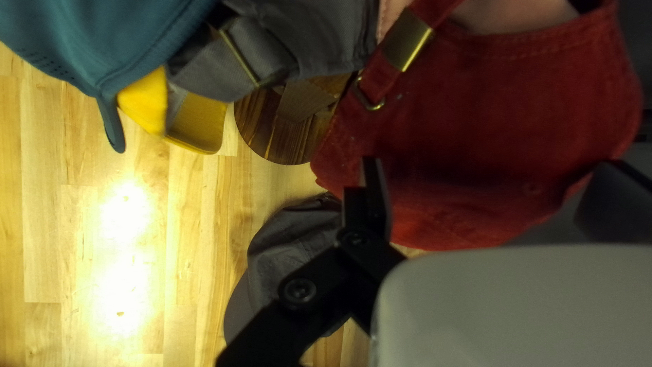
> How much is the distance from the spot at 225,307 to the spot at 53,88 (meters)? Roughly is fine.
That's roughly 0.38 m.
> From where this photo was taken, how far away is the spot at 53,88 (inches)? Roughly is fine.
19 in, roughly.
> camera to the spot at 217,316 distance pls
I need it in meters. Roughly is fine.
Roughly 0.55 m.
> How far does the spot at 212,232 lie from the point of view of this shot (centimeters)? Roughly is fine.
I'd estimate 53 cm.
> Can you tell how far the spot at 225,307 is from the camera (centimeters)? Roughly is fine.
The depth is 55 cm.
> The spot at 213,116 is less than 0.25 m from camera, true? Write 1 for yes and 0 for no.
0
